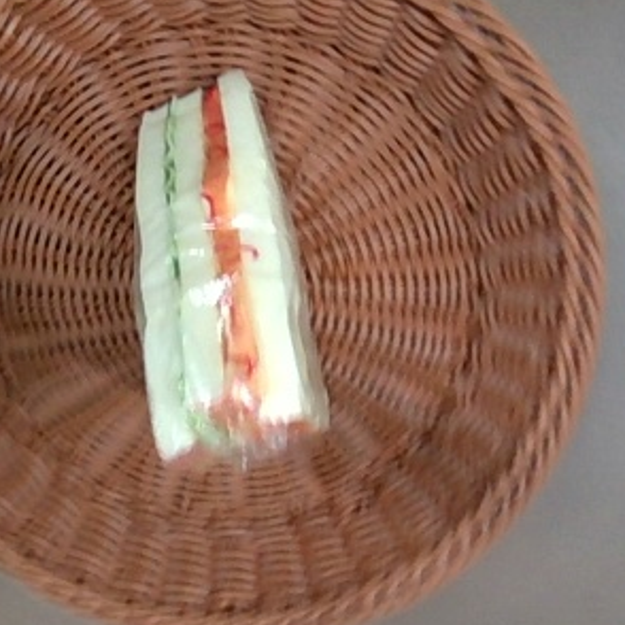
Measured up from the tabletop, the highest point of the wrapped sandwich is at 13.1 cm.
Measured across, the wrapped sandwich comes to 5.3 cm.
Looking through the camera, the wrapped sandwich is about 25.3 cm away.
